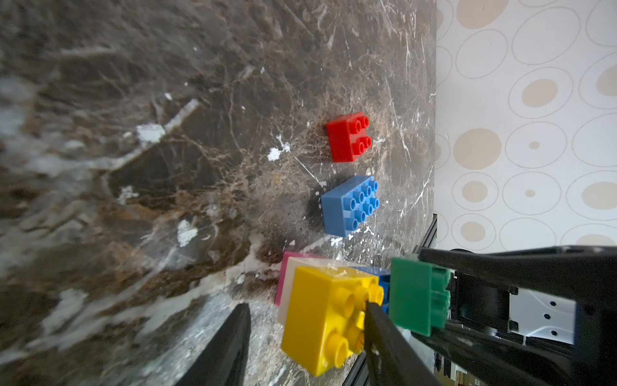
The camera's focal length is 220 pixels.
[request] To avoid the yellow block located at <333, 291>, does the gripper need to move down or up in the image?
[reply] down
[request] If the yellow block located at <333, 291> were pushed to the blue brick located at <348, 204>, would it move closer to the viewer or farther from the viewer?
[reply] farther
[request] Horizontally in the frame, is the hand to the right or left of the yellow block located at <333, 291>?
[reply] left
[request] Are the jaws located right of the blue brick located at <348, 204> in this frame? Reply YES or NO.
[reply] NO
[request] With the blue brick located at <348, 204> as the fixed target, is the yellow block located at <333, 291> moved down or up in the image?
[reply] up
